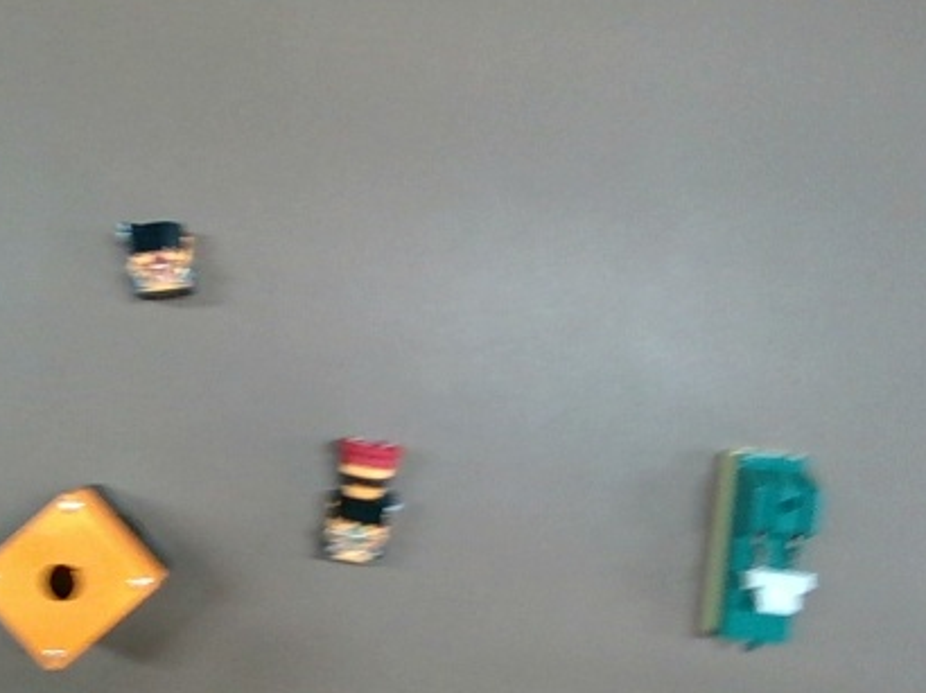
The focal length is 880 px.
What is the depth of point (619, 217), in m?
0.551
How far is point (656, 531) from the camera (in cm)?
56.7
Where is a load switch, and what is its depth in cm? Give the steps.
Position in the image: (762, 547)
Endpoints: (752, 647), (771, 451)
Span in pixels = √((771 − 752)² + (647 − 451)²) = 197 px
Real span ≈ 12.3 cm
Depth = focal length × real span / span in pixels = 880 × 12.3 / 197 = 54.9 cm
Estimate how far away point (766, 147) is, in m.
0.551
